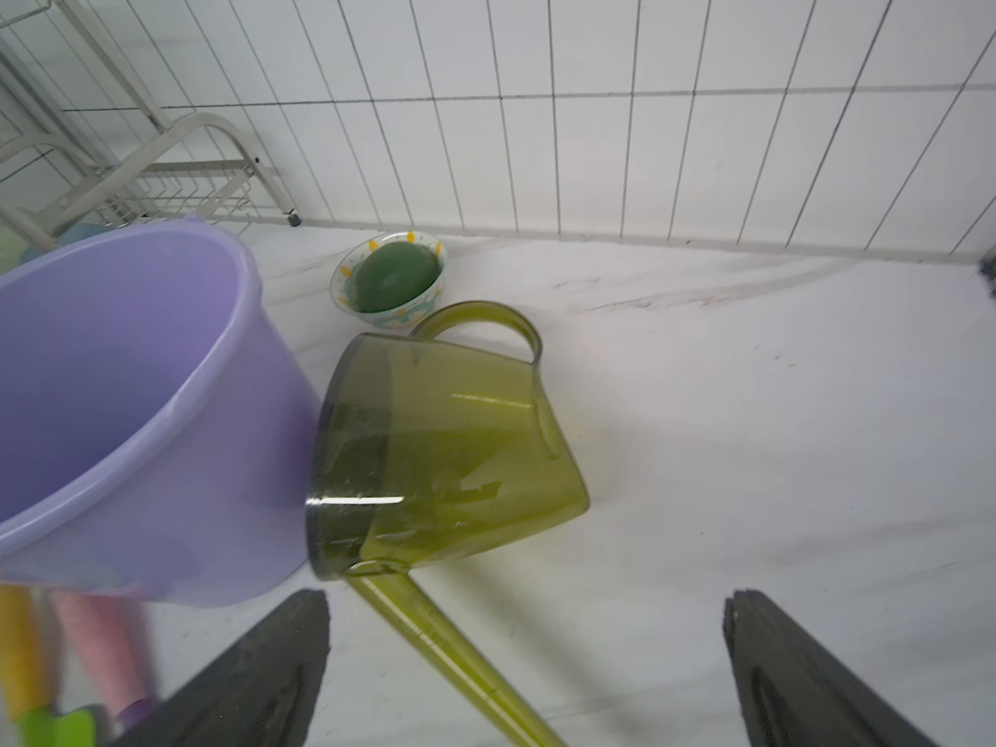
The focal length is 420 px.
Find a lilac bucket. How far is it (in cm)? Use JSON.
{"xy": [132, 400], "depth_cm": 32.3}
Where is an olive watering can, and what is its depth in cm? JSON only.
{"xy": [443, 462], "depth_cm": 25.4}
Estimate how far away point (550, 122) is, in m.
0.45
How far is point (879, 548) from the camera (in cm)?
27.5
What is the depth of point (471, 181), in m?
0.52
